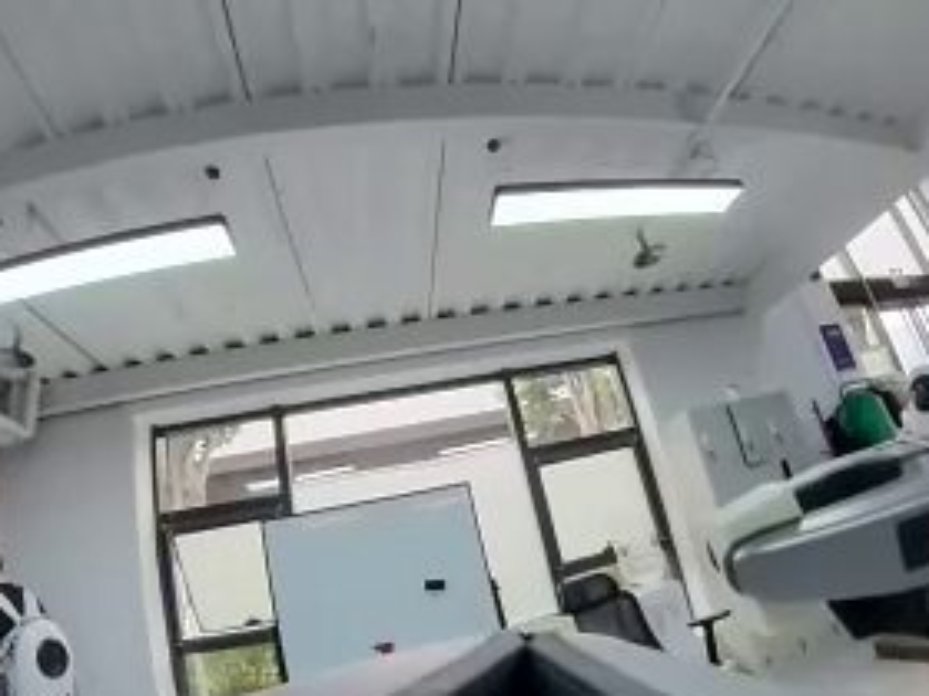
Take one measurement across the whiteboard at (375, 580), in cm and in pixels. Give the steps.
Real span ≈ 116.7 cm
Endpoints: (276, 603), (484, 556)
Span in the image = √((484 - 276)² + (603 - 556)²) = 213 px
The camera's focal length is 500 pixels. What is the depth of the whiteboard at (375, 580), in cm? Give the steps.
Distance from the camera = focal length · real span / span in the image = 500 · 116.7 / 213 = 273.9 cm
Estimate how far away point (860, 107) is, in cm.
213.3
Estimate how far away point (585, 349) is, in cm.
387.7
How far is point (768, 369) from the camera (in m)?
4.013
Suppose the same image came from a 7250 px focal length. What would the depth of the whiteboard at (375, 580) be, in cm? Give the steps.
Distance from the camera = focal length · real span / span in the image = 7250 · 116.7 / 213 = 3972.2 cm
